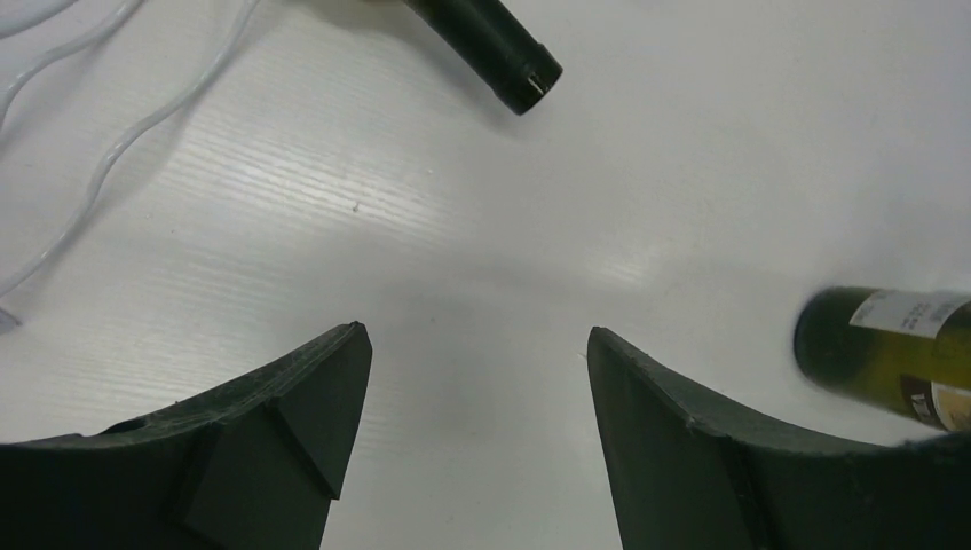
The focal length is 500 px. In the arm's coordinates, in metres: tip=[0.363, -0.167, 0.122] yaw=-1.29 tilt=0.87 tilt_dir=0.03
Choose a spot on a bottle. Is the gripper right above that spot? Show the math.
Bottle: pixel (881, 338)
Spot straight below the gripper: (424, 301)
Offset right in the image ≈ 0.249 m
Offset up in the image ≈ -0.023 m
Image right, in the arm's axes = (cos(yaw), sin(yaw)) = (cos(-1.29), sin(-1.29)) = (0.277, -0.961)
Image up, in the arm's axes = (-sin(yaw), cos(yaw)) = (0.961, 0.277)
Move = offset right · image right + offset up · image up = 0.249 · (0.277, -0.961) + (-0.023) · (0.961, 0.277) = (0.047, -0.246) m
Goal = tip + move = (0.363, -0.167) + (0.047, -0.246) = (0.410, -0.413) m
Distance to move = √(0.047² + (-0.246)²) = 0.250 m
Lined up (within 0.02 m)? 0.250 ≥ 0.02, so no
